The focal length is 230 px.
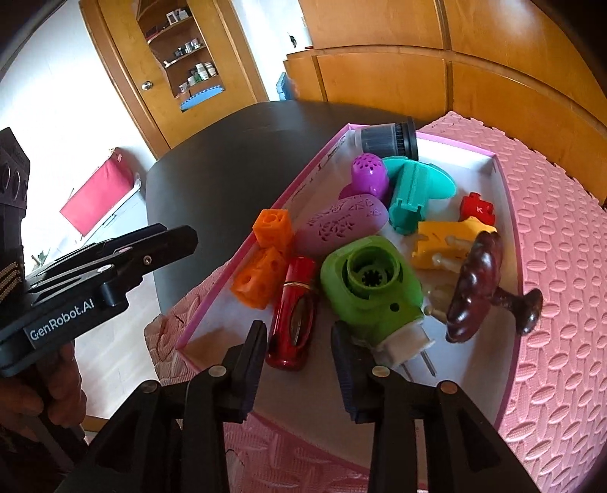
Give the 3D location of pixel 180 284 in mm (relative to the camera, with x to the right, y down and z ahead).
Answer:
(-133, 23, 239)

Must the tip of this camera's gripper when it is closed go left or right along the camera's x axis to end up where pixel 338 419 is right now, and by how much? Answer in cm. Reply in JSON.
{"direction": "right", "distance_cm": 2.1}

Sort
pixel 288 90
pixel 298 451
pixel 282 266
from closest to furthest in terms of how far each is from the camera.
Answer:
1. pixel 298 451
2. pixel 282 266
3. pixel 288 90

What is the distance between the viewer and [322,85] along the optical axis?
53.9cm

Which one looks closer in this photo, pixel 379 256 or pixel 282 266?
pixel 379 256

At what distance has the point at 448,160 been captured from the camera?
20.5cm

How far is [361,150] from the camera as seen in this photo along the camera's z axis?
0.707 feet

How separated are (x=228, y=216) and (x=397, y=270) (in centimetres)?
23.7

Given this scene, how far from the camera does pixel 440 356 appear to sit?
0.11 meters

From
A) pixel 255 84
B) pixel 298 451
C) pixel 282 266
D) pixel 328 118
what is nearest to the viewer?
pixel 298 451

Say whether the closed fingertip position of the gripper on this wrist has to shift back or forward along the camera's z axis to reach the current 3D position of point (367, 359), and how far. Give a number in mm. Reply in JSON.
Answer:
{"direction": "back", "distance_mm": 44}

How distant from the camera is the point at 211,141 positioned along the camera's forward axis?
0.56 metres

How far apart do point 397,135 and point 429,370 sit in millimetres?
201

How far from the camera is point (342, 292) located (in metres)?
0.12

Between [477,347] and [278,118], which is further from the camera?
[278,118]

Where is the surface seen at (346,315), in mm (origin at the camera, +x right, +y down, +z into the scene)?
(24, 26, 115)

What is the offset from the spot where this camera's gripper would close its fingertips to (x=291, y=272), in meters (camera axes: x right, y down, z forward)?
(-0.006, -0.032, 0.017)

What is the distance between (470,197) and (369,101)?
46.1cm

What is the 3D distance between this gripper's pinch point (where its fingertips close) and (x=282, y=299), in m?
0.02

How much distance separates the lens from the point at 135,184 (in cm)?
109.4

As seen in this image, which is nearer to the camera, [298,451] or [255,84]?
[298,451]

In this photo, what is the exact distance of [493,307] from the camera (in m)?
0.12

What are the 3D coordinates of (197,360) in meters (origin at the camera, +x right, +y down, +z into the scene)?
(-0.067, 0.064, 0.135)

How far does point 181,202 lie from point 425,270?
393 millimetres

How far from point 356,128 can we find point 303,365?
25.8 cm

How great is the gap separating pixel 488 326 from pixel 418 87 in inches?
18.63

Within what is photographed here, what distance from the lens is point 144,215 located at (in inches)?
47.00
